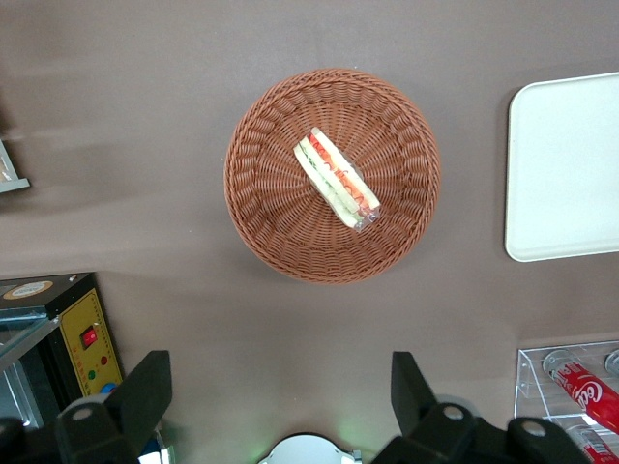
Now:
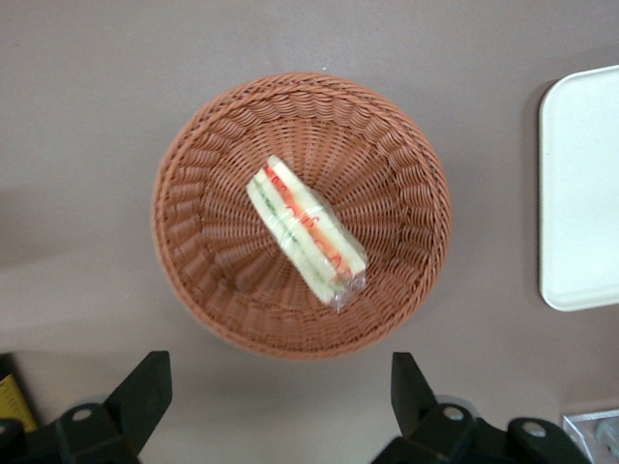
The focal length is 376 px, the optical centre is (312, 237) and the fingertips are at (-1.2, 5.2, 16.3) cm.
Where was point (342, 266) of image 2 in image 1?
[363, 203]
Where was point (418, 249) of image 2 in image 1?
[415, 204]
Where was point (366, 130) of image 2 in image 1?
[383, 113]
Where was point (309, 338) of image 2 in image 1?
[330, 268]
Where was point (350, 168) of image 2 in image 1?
[369, 141]
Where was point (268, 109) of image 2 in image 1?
[314, 93]
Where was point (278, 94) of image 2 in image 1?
[324, 82]
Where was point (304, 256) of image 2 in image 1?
[336, 196]
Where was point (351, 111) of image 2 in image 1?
[374, 99]
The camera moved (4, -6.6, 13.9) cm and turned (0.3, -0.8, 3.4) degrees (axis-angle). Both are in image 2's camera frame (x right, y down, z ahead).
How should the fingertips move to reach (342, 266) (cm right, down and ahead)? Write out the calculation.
Same point in image 1: (363, 203)
Lens distortion: small
With the camera's turn undone = (363, 203) rotated by (-0.3, 0.8, -3.4) degrees = (366, 202)
Shift in y = 202 - 266 = -64 px
Pixels from centre = 202 - 237 = -35 px
Depth = (focal length · move down - pixels from centre · move ahead) / shift = (376 · (-6.6) - (-35) · 13.9) / (-64) = (-2481.6 - (-486.5)) / (-64) = -1995.1 / (-64) = 31.2 cm
Right of the camera = (x - centre x) · depth / focal length = (342 - 312) · 31.2 / 376 = 2.5 cm
Down from the camera = (y - centre y) · depth / focal length = (266 - 237) · 31.2 / 376 = 2.4 cm
From the fingertips = (right, down, depth) - fingertips = (2.5, 2.4, 31.2) - (-1.2, 5.2, 16.3) = (3.7, -2.8, 14.9) cm
Would closing now pinch that exact spot? no
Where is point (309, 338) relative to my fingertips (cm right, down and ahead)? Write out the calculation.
Same point in image 1: (330, 268)
Lens distortion: small
With the camera's turn undone = (330, 268) rotated by (-0.3, 0.8, -3.4) degrees = (337, 269)
Shift in y = 269 - 338 = -69 px
Pixels from centre = 269 - 237 = 32 px
Depth = (focal length · move down - pixels from centre · move ahead) / shift = (376 · (-6.6) - 32 · 13.9) / (-69) = (-2481.6 - 444.8) / (-69) = -2926.4 / (-69) = 42.4 cm
Right of the camera ≈ -0.2 cm
Down from the camera ≈ 11.5 cm
From the fingertips = (right, down, depth) - fingertips = (-0.2, 11.5, 42.4) - (-1.2, 5.2, 16.3) = (1.0, 6.3, 26.1) cm
Would closing now pinch that exact spot? no
